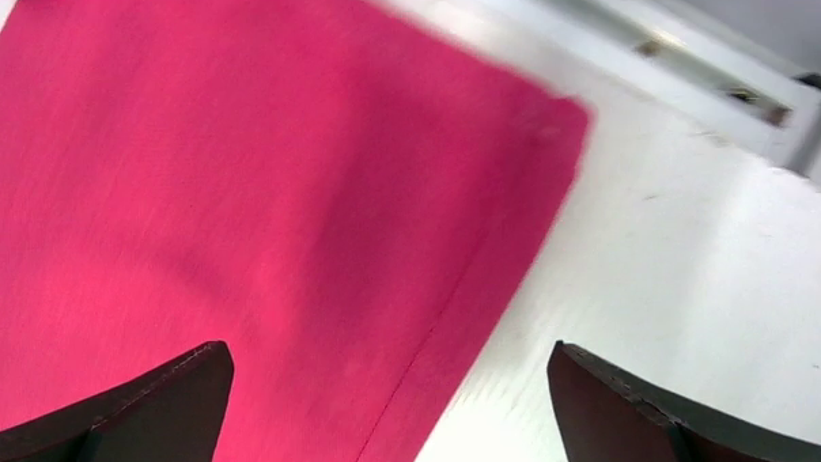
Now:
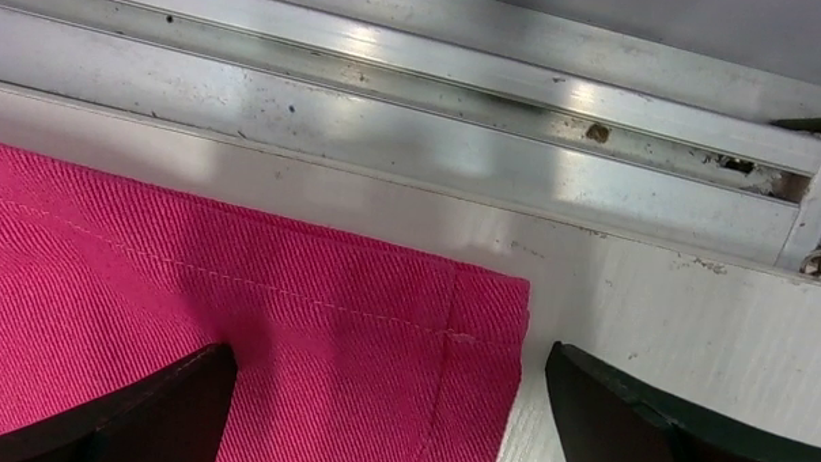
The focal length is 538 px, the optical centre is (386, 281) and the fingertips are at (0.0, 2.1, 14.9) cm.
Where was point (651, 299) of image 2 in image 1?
[672, 155]
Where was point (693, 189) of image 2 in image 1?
[710, 98]
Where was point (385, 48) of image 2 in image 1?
out of view
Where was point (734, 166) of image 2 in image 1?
[740, 96]
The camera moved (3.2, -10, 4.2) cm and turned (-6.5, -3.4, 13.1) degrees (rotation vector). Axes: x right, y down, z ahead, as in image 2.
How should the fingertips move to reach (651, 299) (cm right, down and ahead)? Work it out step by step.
Match in image 1: (672, 155)
Lens distortion: small
With the camera's turn undone = (672, 155) rotated by (6.5, 3.4, -13.1) degrees = (681, 12)
Parallax in y = 12 - 299 = -287 px
Pixels from centre = 12 - 281 = -269 px
Depth = (focal length * move down - pixels from centre * move ahead) / parallax = (538 * (-10) - (-269) * 4.2) / (-287) = (-5380 - (-1129.8)) / (-287) = -4250.2 / (-287) = 14.8 cm
Right of the camera = (x - centre x) * depth / focal length = (651 - 386) * 14.8 / 538 = 7.3 cm
Down from the camera = (y - centre y) * depth / focal length = (299 - 281) * 14.8 / 538 = 0.5 cm
Offset = (right, down, depth) - fingertips = (7.3, 0.5, 14.8) - (0.0, 2.1, 14.9) = (7.3, -1.6, -0.1) cm
Between the fingers? no
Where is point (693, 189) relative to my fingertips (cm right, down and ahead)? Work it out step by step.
Match in image 1: (710, 98)
Lens distortion: small
With the camera's turn undone = (710, 98) rotated by (6.5, 3.4, -13.1) degrees = (712, -62)
Parallax in y = -62 - 189 = -251 px
Pixels from centre = -62 - 281 = -343 px
Depth = (focal length * move down - pixels from centre * move ahead) / parallax = (538 * (-10) - (-343) * 4.2) / (-251) = (-5380 - (-1440.6)) / (-251) = -3939.4 / (-251) = 15.7 cm
Right of the camera = (x - centre x) * depth / focal length = (693 - 386) * 15.7 / 538 = 9.0 cm
Down from the camera = (y - centre y) * depth / focal length = (189 - 281) * 15.7 / 538 = -2.7 cm
Offset = (right, down, depth) - fingertips = (9.0, -2.7, 15.7) - (0.0, 2.1, 14.9) = (9.0, -4.8, 0.8) cm
Between the fingers? no
